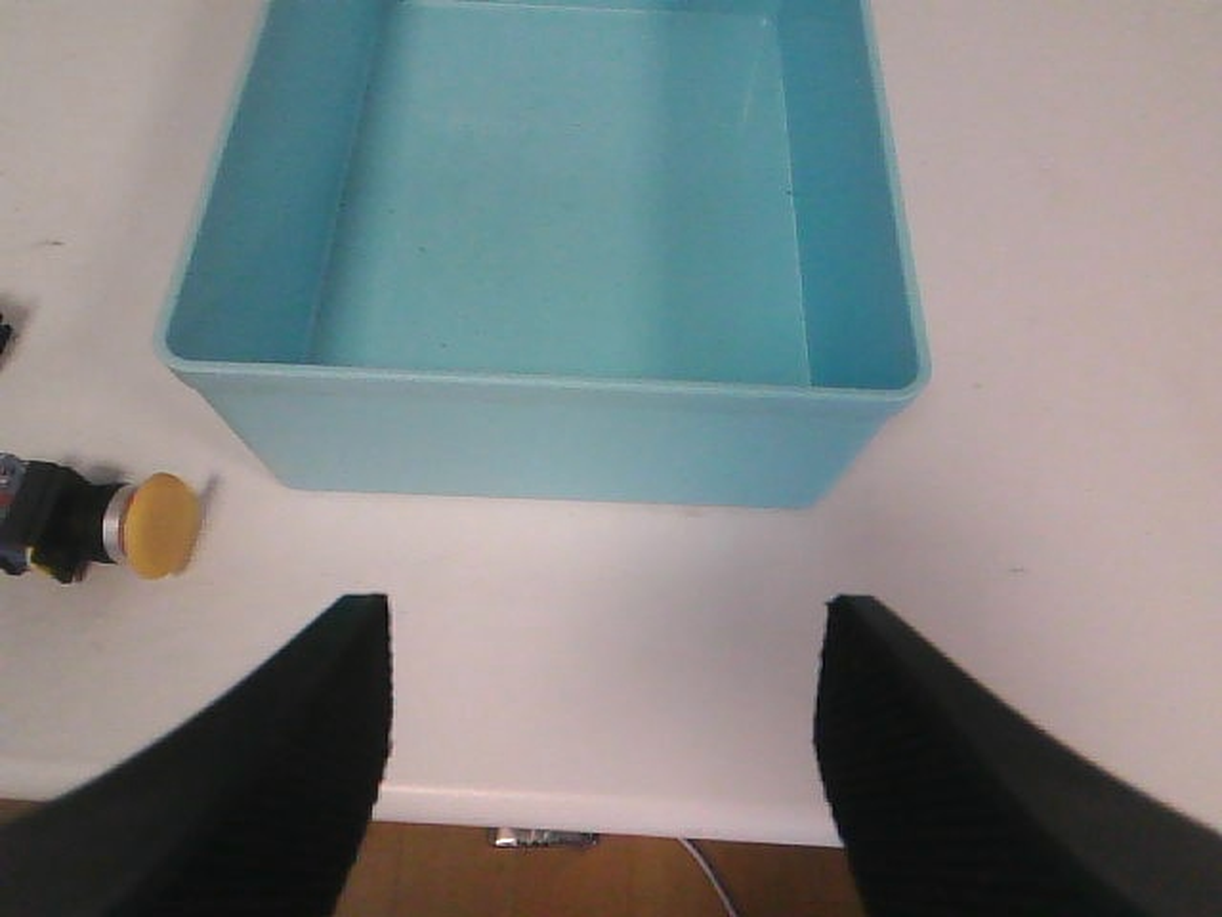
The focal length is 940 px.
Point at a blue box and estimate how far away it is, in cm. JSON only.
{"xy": [575, 249], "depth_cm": 43.3}
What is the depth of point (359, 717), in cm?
10.2
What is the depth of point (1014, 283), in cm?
44.0
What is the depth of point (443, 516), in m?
0.375
